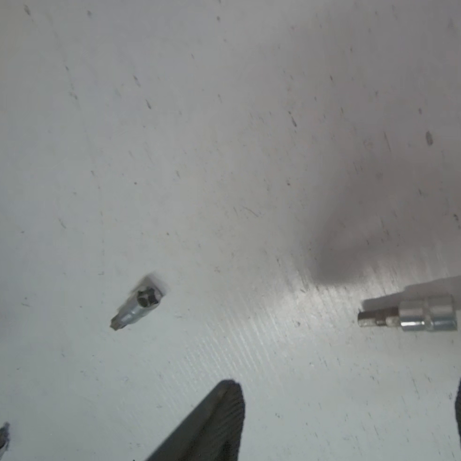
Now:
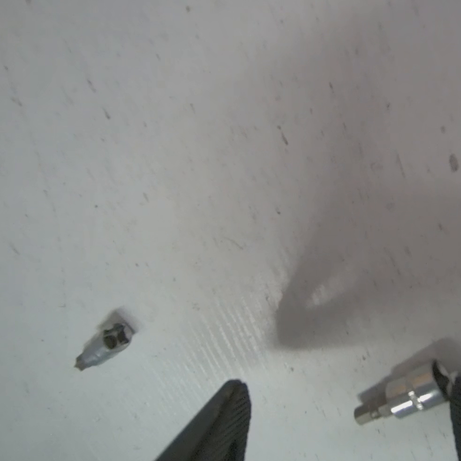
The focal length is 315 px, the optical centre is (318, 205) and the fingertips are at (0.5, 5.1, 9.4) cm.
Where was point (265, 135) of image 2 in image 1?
[278, 119]
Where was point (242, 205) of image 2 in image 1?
[258, 179]
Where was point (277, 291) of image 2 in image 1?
[286, 253]
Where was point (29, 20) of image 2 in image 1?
[88, 28]
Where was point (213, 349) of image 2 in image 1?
[230, 308]
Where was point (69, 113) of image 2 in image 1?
[116, 104]
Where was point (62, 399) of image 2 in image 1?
[95, 362]
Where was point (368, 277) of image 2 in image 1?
[362, 238]
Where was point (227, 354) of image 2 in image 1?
[243, 312]
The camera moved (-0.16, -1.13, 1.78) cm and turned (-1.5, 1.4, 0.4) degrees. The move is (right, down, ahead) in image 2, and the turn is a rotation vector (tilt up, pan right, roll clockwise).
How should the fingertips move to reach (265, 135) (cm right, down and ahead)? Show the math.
Match in image 1: (278, 119)
Lens distortion: small, but non-square pixels can throw off triangulation
Estimated depth ≈ 8.3 cm
Right of the camera ≈ -1.4 cm
Down from the camera ≈ -1.7 cm
Offset = (right, down, depth) − fingertips = (-1.4, -1.7, 8.3) − (0.5, 5.1, 9.4) = (-1.9, -6.8, -1.1) cm
Between the fingers? no
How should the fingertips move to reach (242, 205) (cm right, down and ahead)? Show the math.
Match in image 1: (258, 179)
Lens distortion: small
Without the rotation = (258, 179) rotated by (1.5, -1.4, -0.4) degrees = (250, 171)
Disparity in y = 171 − 205 = -34 px
Pixels from centre = 171 − 205 = -34 px
Depth = (focal length × move down − pixels from centre × move ahead) ÷ disparity = (315 × (-1.13) − (-34) × 1.78) ÷ (-34) = (-355.95 − (-60.52)) ÷ (-34) = -295.43 ÷ (-34) = 8.7 cm
Right of the camera = (x − centre x) × depth ÷ focal length = (242 − 318) × 8.7 ÷ 315 = -2.1 cm
Down from the camera = (y − centre y) × depth ÷ focal length = (205 − 205) × 8.7 ÷ 315 = 0.0 cm
Offset = (right, down, depth) − fingertips = (-2.1, 0.0, 8.7) − (0.5, 5.1, 9.4) = (-2.6, -5.1, -0.7) cm
Between the fingers? no
